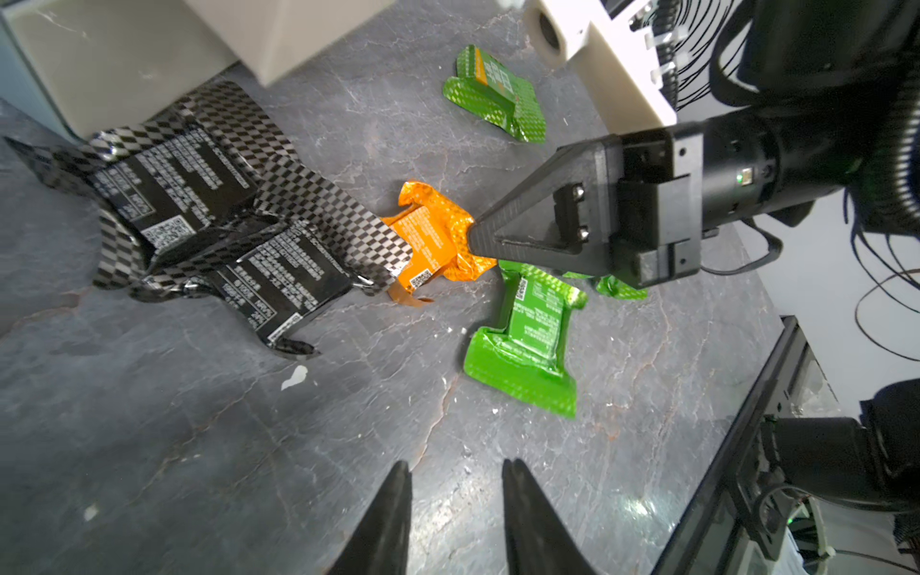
the green packet located at (487, 90) along-axis offset from fingertips: 217 millimeters
distance from camera to the orange cookie packet located at (432, 224): 175 millimeters
L/R of the green packet located at (487, 90) w.r.t. gripper: right
fingertip-to-orange cookie packet located at (432, 224) lateral offset: 13 millimeters to the left
Aim at the green packet located at (487, 90) image vertical direction: up
